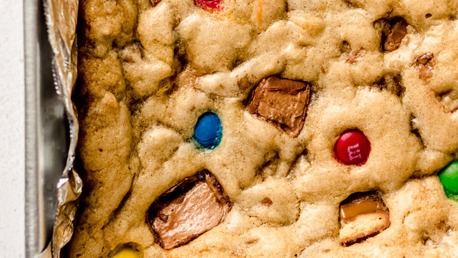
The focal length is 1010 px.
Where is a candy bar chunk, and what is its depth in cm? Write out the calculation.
Location: (188, 210)
Opposite edges: (154, 235), (221, 185)
Size in pixels = √((221 − 154)² + (235 − 185)²) = 84 px
Physical size ≈ 2.7 cm
Distance = focal length × physical size / size in pixels = 1010 × 2.7 / 84 = 32.5 cm
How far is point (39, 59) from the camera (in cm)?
31.0
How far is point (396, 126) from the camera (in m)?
0.33
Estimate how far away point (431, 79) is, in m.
0.33
